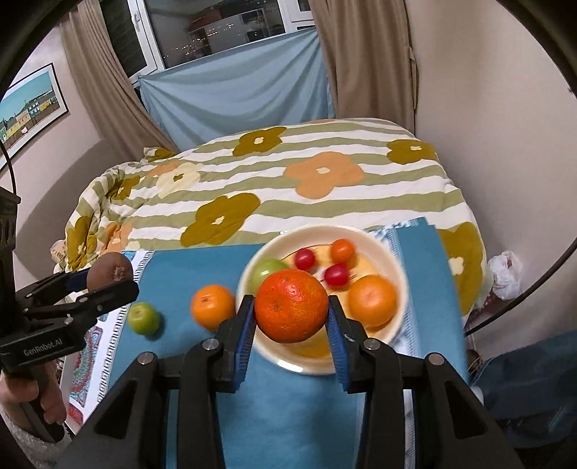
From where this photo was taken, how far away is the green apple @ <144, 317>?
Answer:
25.7 cm
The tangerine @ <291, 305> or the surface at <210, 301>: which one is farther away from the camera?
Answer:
the surface at <210, 301>
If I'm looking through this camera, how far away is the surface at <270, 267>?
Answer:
25.3 cm
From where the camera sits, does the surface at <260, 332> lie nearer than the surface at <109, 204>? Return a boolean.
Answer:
true
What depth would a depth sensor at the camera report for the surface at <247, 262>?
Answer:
34.2 cm
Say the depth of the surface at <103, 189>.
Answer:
84.5 cm
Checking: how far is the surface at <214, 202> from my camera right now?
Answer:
78.4 cm
